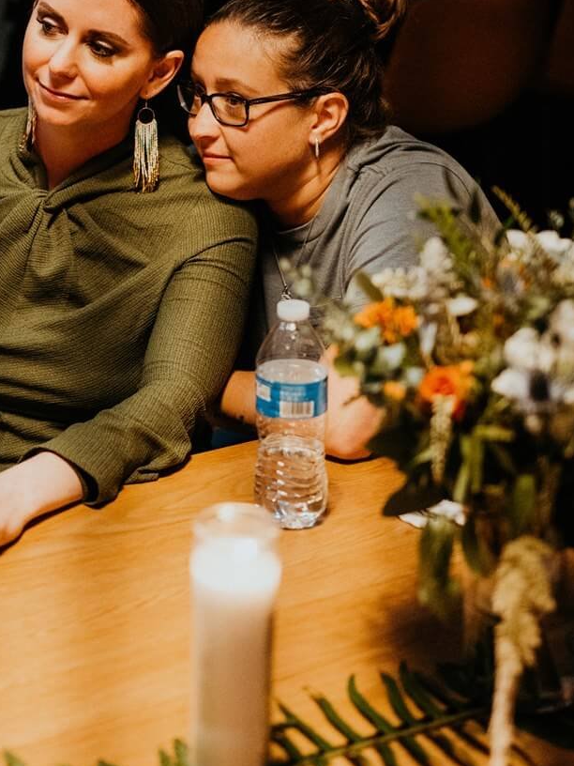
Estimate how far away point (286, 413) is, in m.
1.61
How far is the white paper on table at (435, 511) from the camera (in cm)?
157.0
